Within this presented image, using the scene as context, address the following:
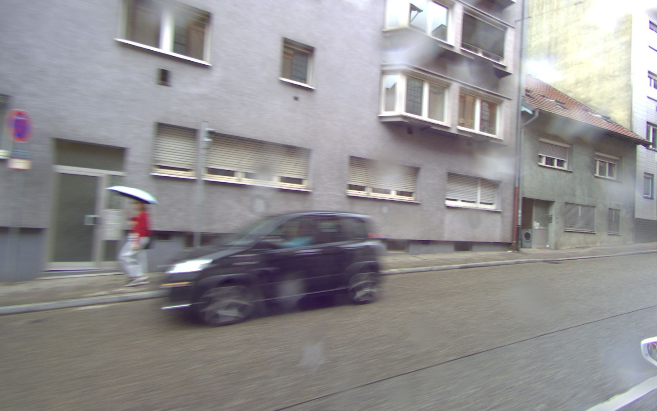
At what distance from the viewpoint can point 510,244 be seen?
1386 centimetres

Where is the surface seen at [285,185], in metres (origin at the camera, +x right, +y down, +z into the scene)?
(-1.25, -0.60, 9.36)

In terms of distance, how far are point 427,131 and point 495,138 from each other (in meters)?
2.94

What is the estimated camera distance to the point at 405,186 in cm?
1180

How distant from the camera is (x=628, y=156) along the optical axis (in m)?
18.0

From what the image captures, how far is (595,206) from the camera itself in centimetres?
1657

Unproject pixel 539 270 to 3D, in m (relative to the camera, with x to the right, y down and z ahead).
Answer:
(5.54, 1.60, 8.96)

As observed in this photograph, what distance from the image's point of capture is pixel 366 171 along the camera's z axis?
36.2 feet

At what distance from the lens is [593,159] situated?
1702 cm

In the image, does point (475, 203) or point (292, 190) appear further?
point (475, 203)

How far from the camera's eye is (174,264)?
8093 mm

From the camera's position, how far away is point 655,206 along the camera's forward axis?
19.4 metres

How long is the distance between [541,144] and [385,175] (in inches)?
346

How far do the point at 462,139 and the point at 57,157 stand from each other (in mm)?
12154

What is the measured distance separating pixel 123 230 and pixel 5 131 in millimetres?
2748

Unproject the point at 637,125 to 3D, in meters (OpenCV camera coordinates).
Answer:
(16.90, -4.37, 18.57)

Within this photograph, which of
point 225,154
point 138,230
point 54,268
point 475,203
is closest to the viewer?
point 138,230

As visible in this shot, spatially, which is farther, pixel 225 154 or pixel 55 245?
pixel 225 154

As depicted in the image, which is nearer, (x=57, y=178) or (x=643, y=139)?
(x=57, y=178)

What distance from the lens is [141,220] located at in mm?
6426

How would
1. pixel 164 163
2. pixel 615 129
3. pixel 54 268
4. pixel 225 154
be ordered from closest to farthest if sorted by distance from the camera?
pixel 54 268 < pixel 164 163 < pixel 225 154 < pixel 615 129

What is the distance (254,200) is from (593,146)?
17081mm

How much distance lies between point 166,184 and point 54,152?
2.17m
